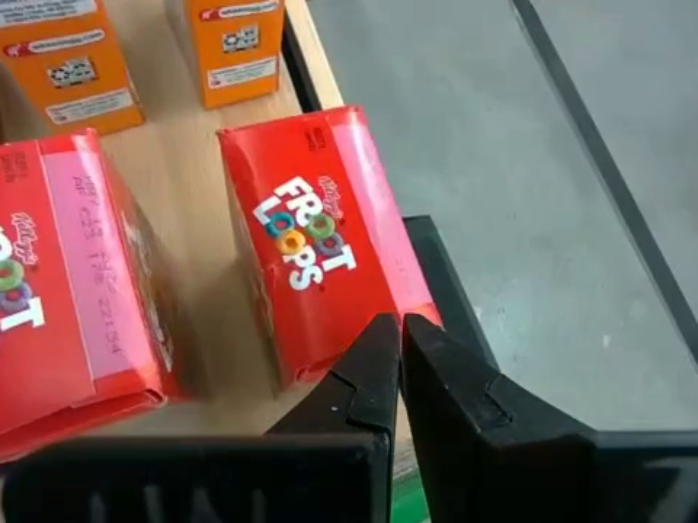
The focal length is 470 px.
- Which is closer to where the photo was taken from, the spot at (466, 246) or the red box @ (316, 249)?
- The red box @ (316, 249)
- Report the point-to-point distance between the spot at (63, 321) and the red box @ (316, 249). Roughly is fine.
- Around 58 mm
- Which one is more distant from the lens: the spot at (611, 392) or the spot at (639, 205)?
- The spot at (639, 205)
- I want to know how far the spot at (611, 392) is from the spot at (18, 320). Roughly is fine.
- Around 1285 mm
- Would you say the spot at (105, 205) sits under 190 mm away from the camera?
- Yes
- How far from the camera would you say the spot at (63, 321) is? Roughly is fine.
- Around 102 mm
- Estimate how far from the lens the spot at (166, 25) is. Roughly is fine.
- Around 271 mm
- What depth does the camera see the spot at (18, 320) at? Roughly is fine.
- Around 101 mm
